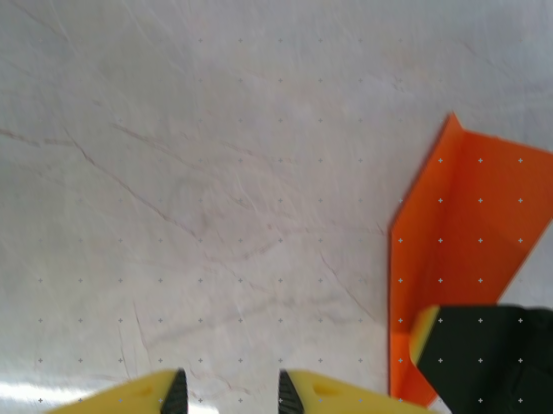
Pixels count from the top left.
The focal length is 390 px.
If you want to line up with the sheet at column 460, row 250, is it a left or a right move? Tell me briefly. Right, as far as I can tell.
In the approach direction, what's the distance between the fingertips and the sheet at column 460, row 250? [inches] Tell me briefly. Estimated 5.6 in.
